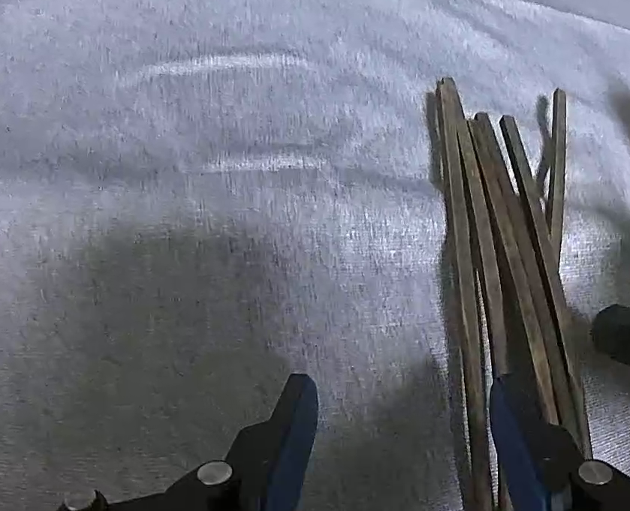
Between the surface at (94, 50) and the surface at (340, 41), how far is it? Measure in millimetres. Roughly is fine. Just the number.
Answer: 127
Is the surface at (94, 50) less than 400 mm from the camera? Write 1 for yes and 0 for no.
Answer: 1
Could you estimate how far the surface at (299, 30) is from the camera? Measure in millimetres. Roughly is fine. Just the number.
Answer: 221
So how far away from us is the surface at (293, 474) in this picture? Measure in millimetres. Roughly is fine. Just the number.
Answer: 90
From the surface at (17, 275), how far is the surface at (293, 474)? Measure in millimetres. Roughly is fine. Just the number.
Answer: 120
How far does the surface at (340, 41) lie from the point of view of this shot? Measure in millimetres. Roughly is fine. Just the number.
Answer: 220
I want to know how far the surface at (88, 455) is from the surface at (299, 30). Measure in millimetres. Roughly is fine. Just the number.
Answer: 212
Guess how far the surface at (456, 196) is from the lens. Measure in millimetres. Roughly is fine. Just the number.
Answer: 173
